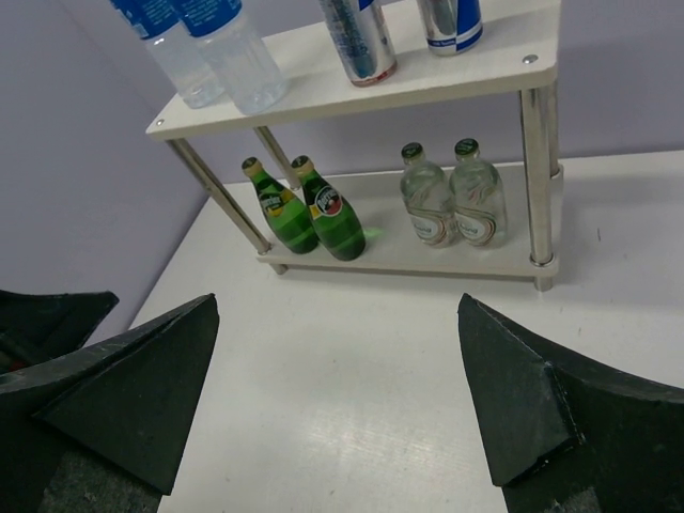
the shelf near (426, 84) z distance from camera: 15 inches
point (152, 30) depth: 18 inches
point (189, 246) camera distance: 37 inches
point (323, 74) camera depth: 18 inches
